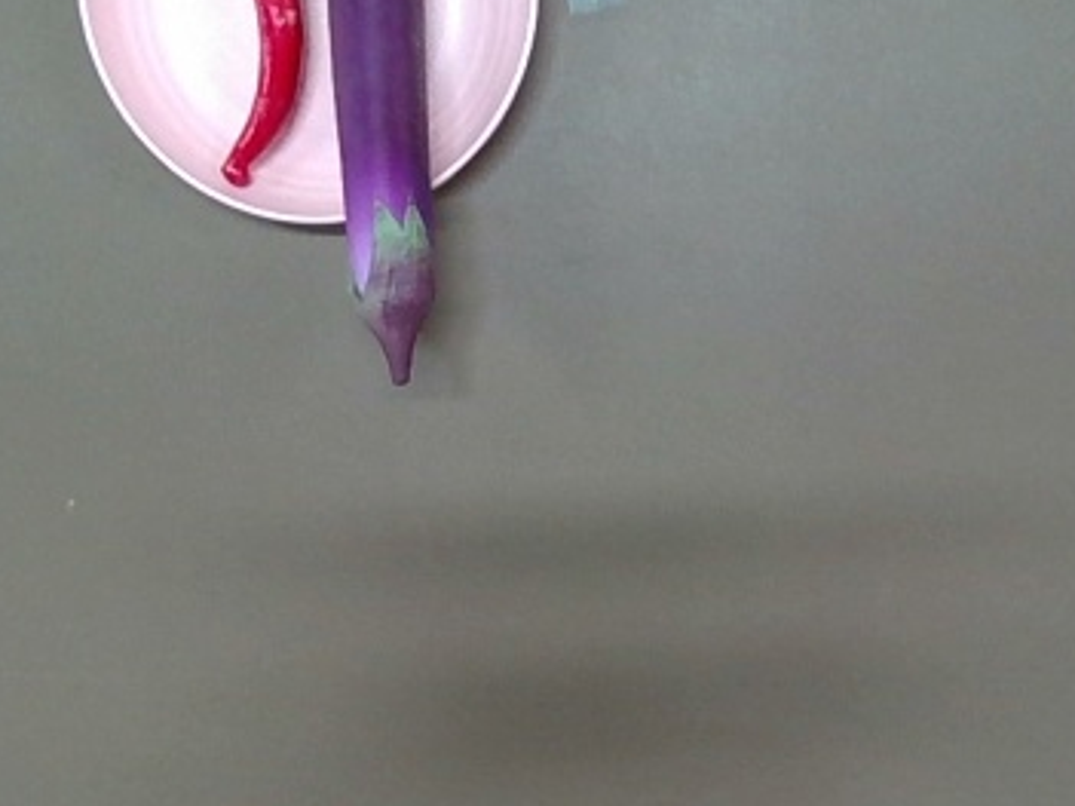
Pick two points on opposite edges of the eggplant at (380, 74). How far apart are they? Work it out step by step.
True size ≈ 3.6 cm
Edges: (336, 76), (425, 74)
Apparent size = √((425 - 336)² + (76 - 74)²) = 89 px
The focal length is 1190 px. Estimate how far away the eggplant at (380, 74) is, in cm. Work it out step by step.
Depth = focal length × true size / apparent size = 1190 × 3.6 / 89 = 48.1 cm
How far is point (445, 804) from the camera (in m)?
0.598
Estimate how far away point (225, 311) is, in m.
0.555
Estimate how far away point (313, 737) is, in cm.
59.3
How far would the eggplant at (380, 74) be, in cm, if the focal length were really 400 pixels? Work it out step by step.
Depth = focal length × true size / apparent size = 400 × 3.6 / 89 = 16.2 cm
